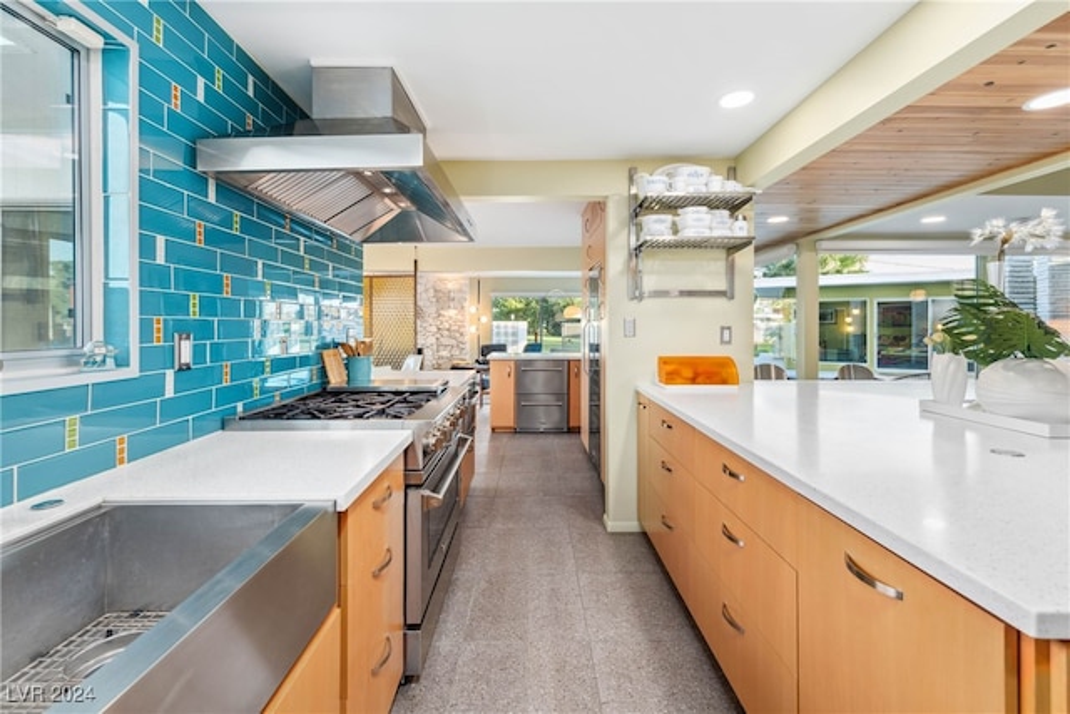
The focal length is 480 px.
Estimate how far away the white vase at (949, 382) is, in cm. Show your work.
Opposite edges: (949, 353), (949, 404)
True size ≈ 18.8 cm
Size in pixels = 404 - 353 = 51 px
Distance from the camera = focal length * true size / size in pixels = 480 * 18.8 / 51 = 176.9 cm
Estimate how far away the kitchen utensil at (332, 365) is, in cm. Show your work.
Opposite edges: (329, 348), (339, 387)
True size ≈ 20.4 cm
Size in pixels = sqrt((339 - 329)^2 + (387 - 348)^2) = 40 px
Distance from the camera = focal length * true size / size in pixels = 480 * 20.4 / 40 = 244.8 cm
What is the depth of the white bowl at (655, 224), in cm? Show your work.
Opposite edges: (640, 225), (673, 225)
True size ≈ 17.9 cm
Size in pixels = 673 - 640 = 33 px
Distance from the camera = focal length * true size / size in pixels = 480 * 17.9 / 33 = 260.4 cm
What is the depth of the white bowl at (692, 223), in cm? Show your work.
Opposite edges: (676, 222), (710, 221)
True size ≈ 18.8 cm
Size in pixels = sqrt((710 - 676)^2 + (222 - 221)^2) = 34 px
Distance from the camera = focal length * true size / size in pixels = 480 * 18.8 / 34 = 265.4 cm
